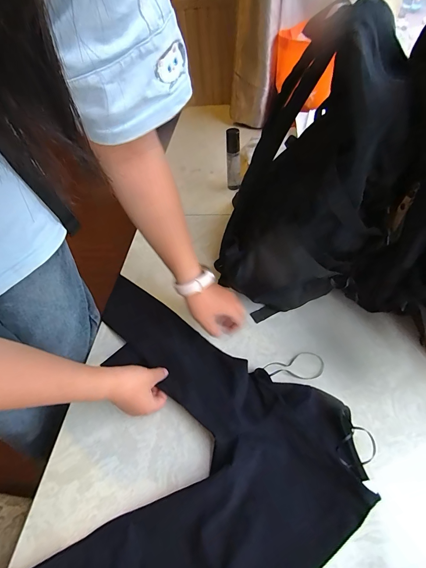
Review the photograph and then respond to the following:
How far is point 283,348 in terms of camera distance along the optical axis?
0.52 m

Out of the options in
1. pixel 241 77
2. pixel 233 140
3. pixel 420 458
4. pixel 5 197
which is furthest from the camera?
pixel 241 77

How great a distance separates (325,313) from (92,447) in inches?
17.94

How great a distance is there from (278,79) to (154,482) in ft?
3.81

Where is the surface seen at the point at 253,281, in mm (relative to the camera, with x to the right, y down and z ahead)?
(71, -5, 515)

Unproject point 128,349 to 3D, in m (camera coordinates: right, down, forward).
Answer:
(-0.148, 0.115, 0.523)

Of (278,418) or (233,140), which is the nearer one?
(278,418)

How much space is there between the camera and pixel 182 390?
44.7 cm

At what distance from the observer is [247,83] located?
3.438ft

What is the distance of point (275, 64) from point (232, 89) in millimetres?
182

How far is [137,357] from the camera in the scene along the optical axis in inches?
19.91

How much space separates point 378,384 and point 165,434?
342 mm

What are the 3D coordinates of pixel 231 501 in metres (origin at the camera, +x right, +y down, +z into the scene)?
(0.023, 0.276, 0.386)

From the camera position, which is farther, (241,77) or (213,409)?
(241,77)

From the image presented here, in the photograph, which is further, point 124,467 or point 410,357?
point 410,357

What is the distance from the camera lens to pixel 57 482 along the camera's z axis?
422mm

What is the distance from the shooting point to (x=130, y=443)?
0.45 m

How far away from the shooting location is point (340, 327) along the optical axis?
55.7 centimetres

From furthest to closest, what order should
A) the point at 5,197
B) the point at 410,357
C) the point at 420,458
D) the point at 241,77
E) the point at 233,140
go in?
the point at 241,77 > the point at 233,140 > the point at 410,357 > the point at 420,458 > the point at 5,197

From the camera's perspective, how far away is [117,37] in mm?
236

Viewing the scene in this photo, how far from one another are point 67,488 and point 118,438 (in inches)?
3.36

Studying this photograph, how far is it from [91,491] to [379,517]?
37.1cm

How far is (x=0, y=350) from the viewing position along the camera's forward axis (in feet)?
0.92
